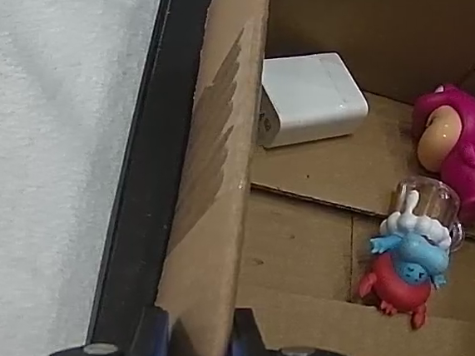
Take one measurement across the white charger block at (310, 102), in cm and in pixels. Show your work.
Real span ≈ 3.9 cm
Edges: (306, 54), (314, 141)
Span in the image = √((314 − 306)² + (141 − 54)²) = 87 px
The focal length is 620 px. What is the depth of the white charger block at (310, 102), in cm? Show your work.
Depth = focal length × real span ÷ span in the image = 620 × 3.9 ÷ 87 = 27.8 cm
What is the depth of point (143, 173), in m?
0.252
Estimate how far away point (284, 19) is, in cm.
26.3
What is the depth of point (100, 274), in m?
0.210
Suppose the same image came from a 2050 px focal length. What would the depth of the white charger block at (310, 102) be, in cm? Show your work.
Depth = focal length × real span ÷ span in the image = 2050 × 3.9 ÷ 87 = 91.9 cm
